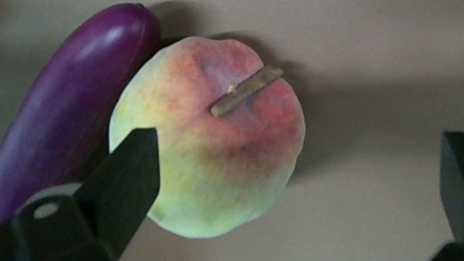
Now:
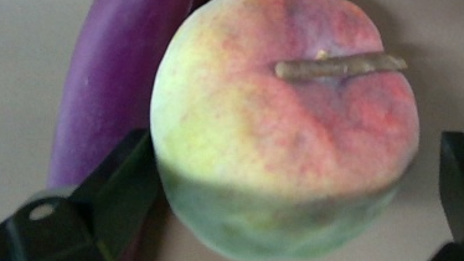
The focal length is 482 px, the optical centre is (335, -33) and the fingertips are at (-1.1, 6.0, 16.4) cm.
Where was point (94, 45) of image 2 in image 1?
[45, 99]
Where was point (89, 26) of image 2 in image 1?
[40, 86]
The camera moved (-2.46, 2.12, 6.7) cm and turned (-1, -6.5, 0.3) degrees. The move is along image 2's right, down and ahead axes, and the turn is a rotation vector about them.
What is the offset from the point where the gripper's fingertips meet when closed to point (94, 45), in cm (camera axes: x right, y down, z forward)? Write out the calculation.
In image 1: (45, 99)
Lens distortion: too large to triangulate
Depth by eye: about 16.3 cm
Right of the camera = (x - centre x) * depth / focal length = (94 - 335) * 16.3 / 482 = -8.2 cm
Down from the camera = (y - centre y) * depth / focal length = (45 - (-33)) * 16.3 / 482 = 2.6 cm
From the fingertips = (right, down, depth) - fingertips = (-8.2, 2.6, 16.3) - (-1.1, 6.0, 16.4) = (-7.1, -3.4, -0.1) cm
Would closing now pinch that exact spot? no
